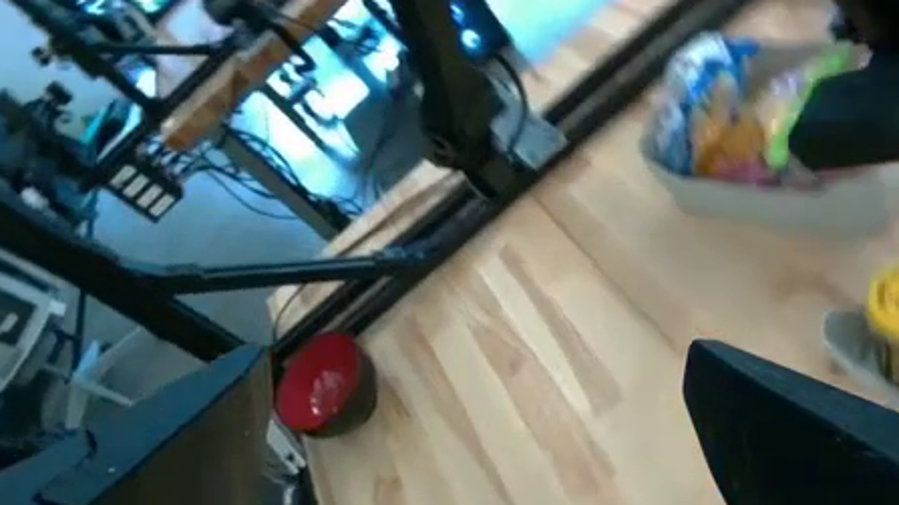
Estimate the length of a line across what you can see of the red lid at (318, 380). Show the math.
Real size: about 11.3 cm
Opposite edges: (280, 419), (357, 342)
Size in pixels = sqrt((357 - 280)^2 + (419 - 342)^2) = 109 px
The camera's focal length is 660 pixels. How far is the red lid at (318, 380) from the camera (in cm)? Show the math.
Distance from the camera = focal length * real size / size in pixels = 660 * 11.3 / 109 = 68.4 cm
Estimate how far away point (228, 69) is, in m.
1.611
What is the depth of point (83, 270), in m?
0.615
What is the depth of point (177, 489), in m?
0.075
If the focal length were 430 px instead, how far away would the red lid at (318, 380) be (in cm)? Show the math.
Distance from the camera = focal length * real size / size in pixels = 430 * 11.3 / 109 = 44.6 cm
